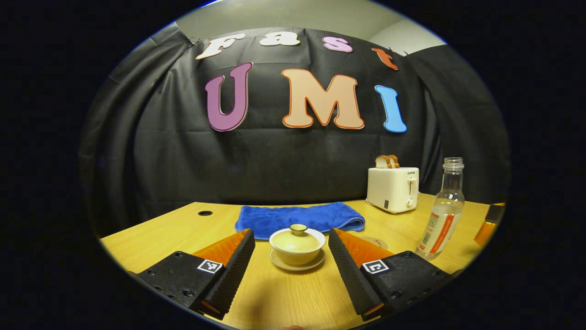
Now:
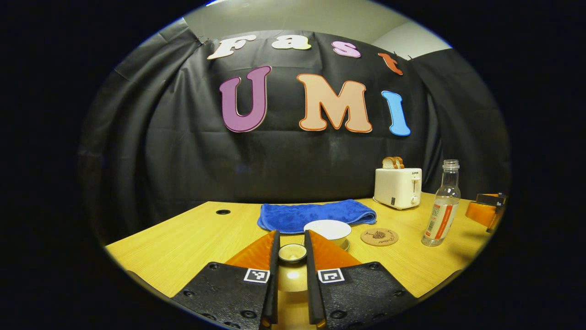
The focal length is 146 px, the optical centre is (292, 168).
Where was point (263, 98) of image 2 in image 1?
[244, 94]
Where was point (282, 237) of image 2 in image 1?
[255, 241]
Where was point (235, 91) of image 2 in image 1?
[218, 89]
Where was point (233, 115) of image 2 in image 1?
[217, 114]
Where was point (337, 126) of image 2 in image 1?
[324, 123]
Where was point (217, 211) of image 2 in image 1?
[199, 212]
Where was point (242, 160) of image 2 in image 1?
[226, 160]
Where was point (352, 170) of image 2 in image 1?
[342, 169]
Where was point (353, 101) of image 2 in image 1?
[343, 95]
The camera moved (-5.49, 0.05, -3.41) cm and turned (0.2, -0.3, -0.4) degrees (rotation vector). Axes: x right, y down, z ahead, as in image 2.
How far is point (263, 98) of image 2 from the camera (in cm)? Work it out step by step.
In image 1: (244, 94)
Lens distortion: too large to triangulate
Estimated depth ≈ 46.1 cm
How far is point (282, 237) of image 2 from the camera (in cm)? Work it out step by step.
In image 1: (255, 241)
Lens distortion: too large to triangulate
Estimated depth ≈ 29.9 cm
